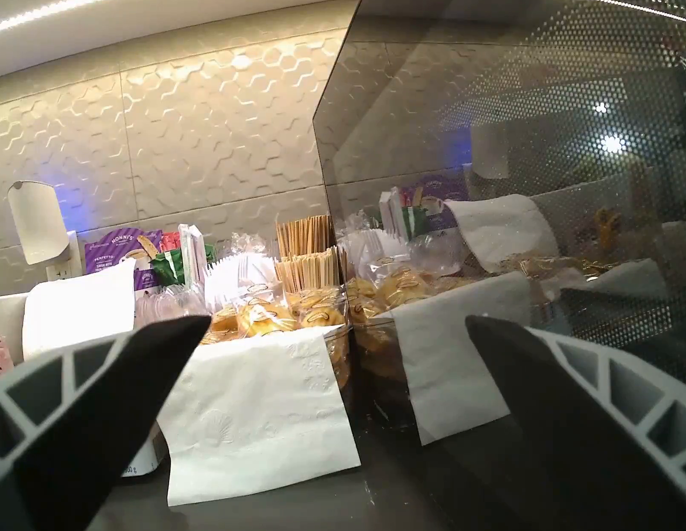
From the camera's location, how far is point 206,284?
0.599 metres

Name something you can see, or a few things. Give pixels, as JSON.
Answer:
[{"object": "door", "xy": [592, 147]}]

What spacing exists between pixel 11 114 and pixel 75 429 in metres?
0.963

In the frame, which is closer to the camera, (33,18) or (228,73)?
(33,18)

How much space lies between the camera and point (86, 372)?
79mm

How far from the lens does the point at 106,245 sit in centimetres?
73.0

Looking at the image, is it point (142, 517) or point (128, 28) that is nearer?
point (142, 517)

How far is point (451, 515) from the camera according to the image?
0.876 ft

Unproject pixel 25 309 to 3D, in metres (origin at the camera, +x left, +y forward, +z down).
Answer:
(0.454, 0.549, 0.072)

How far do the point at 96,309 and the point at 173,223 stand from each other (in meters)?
0.247

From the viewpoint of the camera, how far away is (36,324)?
0.536 meters

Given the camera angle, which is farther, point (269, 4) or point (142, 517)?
point (269, 4)

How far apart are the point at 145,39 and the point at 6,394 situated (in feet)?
2.869

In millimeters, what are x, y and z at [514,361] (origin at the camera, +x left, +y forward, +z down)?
(-40, 97, 23)

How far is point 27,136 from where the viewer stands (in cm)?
73.1

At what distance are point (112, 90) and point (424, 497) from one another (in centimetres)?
83.7

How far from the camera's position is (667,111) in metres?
0.090

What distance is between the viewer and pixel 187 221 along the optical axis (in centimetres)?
75.3
